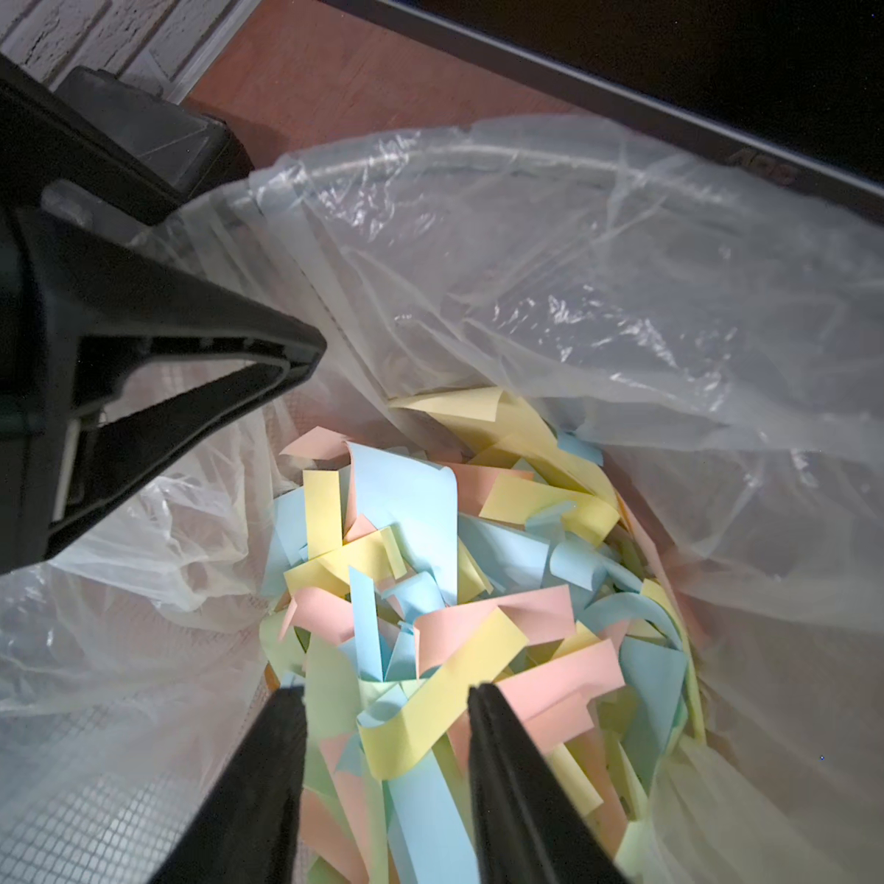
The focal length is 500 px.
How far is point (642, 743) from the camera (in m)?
0.175
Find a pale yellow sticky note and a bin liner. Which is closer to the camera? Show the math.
Pale yellow sticky note: pixel (517, 499), depth ≈ 19.2 cm
Bin liner: pixel (865, 452), depth ≈ 8.1 cm
Compare the depths: 8.1 < 19.2
Closer to the camera: bin liner
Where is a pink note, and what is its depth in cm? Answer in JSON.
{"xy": [541, 612], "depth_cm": 18.7}
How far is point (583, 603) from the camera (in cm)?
19.5
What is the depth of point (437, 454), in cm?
21.5
